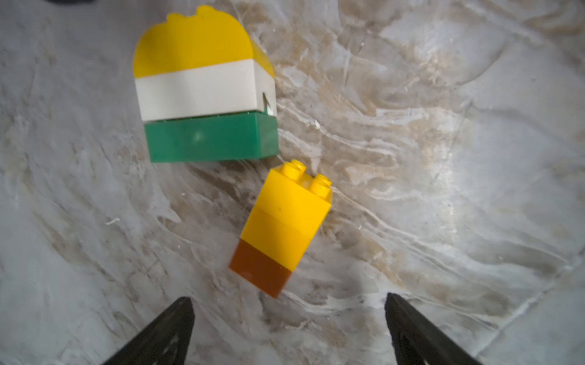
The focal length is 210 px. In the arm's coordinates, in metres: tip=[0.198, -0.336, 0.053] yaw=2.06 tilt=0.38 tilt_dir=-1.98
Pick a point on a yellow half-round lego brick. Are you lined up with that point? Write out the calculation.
Yellow half-round lego brick: pixel (202, 39)
Where the gripper would land: (304, 259)
Gap right in the picture ≈ -0.043 m
Gap up in the picture ≈ 0.115 m
Picture right, in the arm's axes = (cos(yaw), sin(yaw)) = (cos(2.06), sin(2.06)) = (-0.470, 0.883)
Picture up, in the arm's axes = (-sin(yaw), cos(yaw)) = (-0.883, -0.470)
Move = gap right × picture right + gap up × picture up = -0.043 × (-0.470, 0.883) + 0.115 × (-0.883, -0.470) = (-0.081, -0.092) m
Target = tip + move = (0.198, -0.336) + (-0.081, -0.092) = (0.117, -0.428) m
Distance to move = √((-0.081)² + (-0.092)²) = 0.123 m
Lined up (within 0.02 m)? 0.123 ≥ 0.02, so no
